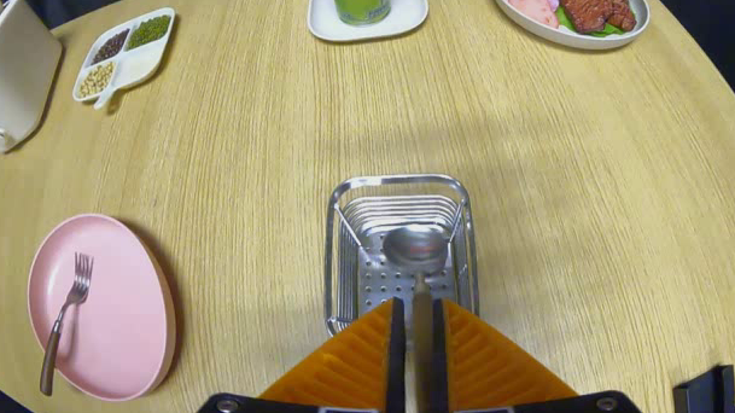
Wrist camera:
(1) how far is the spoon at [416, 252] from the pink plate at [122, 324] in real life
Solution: 27.1 centimetres
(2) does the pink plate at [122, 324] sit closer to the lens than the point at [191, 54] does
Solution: yes
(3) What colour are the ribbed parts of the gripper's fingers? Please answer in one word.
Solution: Orange
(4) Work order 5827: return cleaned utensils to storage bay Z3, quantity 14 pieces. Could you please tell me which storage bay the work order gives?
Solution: Storage bay Z3
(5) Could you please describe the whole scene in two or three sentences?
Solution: A gripper with orange ribbed fingers holds a spoon over a metal wire basket on a light wooden table. To the left is a pink plate with a fork on it, and a divided white dish with small beans or grains sits further back. Along the far edge are a white tray with a green container and a plate of food that looks like meat.
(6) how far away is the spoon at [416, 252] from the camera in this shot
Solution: 27.3 centimetres
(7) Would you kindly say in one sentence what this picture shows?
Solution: It shows a robotic or hand-held gripper holding a spoon above a metal basket on a wooden table set with dishes and food.
